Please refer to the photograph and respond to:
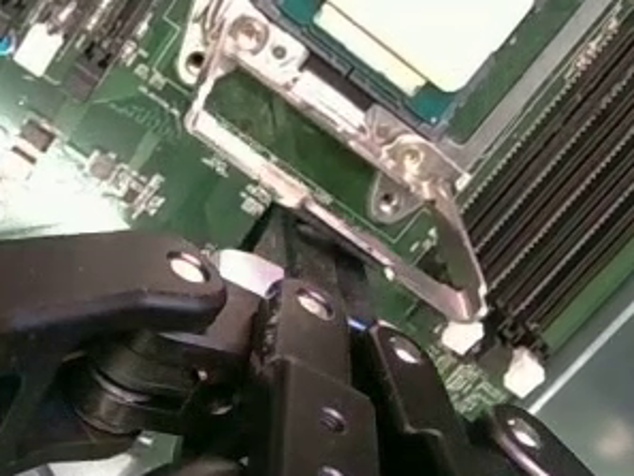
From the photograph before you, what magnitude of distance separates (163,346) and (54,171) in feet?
0.330

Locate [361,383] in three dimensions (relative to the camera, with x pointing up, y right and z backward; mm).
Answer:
(-22, 7, -128)

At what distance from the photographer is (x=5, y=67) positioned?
187mm

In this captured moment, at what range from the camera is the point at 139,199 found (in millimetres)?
201

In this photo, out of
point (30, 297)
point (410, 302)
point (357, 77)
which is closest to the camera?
point (30, 297)

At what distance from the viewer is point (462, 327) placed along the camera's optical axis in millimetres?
203

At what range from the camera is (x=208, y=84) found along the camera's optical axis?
0.192 metres

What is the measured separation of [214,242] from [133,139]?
1.24 inches

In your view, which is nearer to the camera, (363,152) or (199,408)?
(199,408)

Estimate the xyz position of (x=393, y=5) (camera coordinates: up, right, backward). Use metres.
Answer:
(0.049, 0.016, -0.185)

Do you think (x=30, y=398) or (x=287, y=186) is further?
(x=287, y=186)

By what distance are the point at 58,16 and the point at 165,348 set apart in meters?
0.094

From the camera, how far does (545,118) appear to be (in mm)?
204

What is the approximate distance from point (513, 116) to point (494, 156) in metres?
0.010

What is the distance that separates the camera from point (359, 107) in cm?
19.5

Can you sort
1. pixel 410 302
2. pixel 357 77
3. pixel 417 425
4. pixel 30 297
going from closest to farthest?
pixel 30 297, pixel 417 425, pixel 357 77, pixel 410 302

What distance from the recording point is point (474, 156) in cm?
20.5

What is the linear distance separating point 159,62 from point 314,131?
0.128ft

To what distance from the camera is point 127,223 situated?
0.203 m

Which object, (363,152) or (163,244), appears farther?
(363,152)

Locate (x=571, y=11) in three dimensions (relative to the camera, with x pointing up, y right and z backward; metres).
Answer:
(0.050, 0.056, -0.196)

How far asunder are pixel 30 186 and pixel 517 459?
0.430ft

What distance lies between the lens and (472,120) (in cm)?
20.3
